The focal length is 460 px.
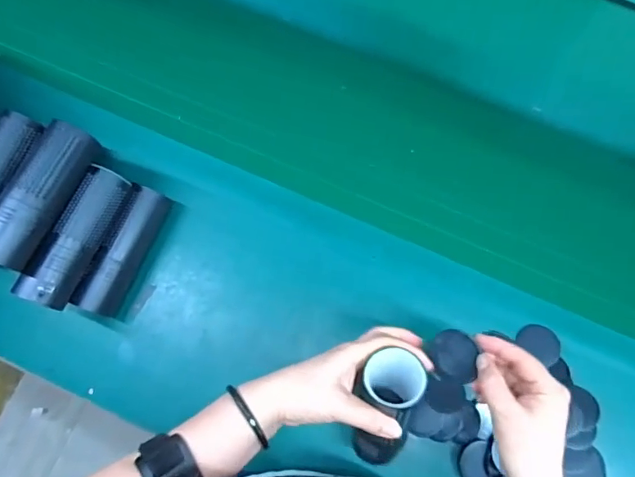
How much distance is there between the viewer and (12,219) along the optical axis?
0.495 metres

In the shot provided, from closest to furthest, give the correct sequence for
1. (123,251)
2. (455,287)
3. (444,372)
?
(444,372), (123,251), (455,287)

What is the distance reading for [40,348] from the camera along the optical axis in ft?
2.020

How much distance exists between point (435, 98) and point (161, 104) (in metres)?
0.402

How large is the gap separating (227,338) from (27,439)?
99.1cm

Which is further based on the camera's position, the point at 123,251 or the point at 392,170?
the point at 392,170

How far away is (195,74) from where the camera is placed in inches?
28.40

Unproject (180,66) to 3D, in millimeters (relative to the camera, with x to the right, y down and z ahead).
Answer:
(-209, -264, 730)

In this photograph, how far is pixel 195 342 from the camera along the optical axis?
58.6 centimetres

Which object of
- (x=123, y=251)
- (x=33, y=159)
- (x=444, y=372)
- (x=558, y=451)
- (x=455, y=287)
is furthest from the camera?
(x=455, y=287)

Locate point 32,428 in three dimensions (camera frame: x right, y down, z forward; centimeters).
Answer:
(-73.6, 49.1, 125.6)

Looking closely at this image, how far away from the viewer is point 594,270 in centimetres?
64.5

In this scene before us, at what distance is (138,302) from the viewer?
0.610 m

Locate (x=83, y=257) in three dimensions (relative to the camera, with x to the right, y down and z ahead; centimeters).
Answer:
(-26.7, 2.2, 55.0)

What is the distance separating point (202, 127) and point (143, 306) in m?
0.265

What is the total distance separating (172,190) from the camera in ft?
2.132

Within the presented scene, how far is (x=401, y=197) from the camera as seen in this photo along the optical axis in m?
0.690

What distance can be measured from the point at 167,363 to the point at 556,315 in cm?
49.3

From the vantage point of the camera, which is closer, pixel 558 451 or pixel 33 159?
pixel 558 451

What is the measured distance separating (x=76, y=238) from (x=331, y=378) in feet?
1.110

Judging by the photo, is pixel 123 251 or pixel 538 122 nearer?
pixel 123 251

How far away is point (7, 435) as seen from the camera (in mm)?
1248

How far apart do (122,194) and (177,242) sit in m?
0.096
